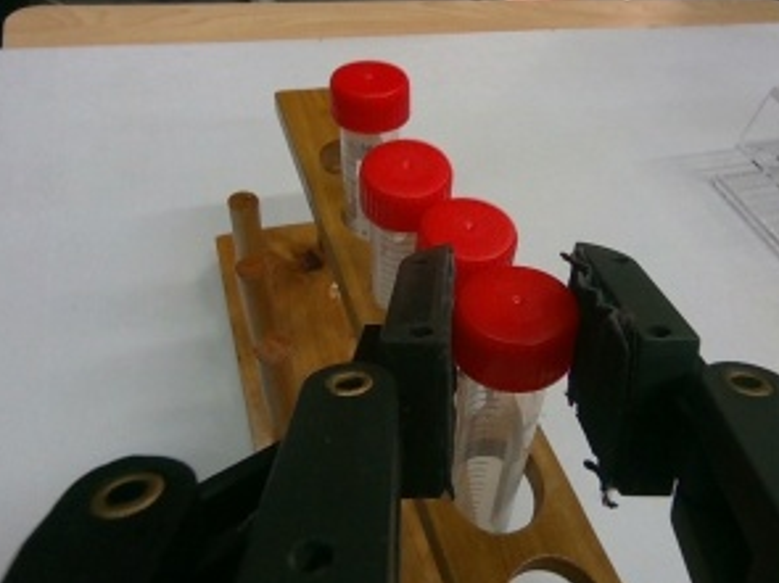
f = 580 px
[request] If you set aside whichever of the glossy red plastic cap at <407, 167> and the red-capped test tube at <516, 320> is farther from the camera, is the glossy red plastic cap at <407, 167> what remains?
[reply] no
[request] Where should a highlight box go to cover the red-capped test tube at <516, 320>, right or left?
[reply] right
